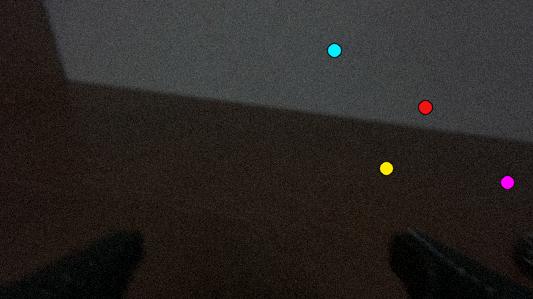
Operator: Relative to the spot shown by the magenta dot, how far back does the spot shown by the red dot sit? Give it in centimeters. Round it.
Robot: Around 13 cm
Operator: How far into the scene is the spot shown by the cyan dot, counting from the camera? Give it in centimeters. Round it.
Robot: Around 54 cm
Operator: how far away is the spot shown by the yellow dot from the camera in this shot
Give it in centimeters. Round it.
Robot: Around 45 cm
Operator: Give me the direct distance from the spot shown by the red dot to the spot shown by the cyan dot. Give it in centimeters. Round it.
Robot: Around 24 cm
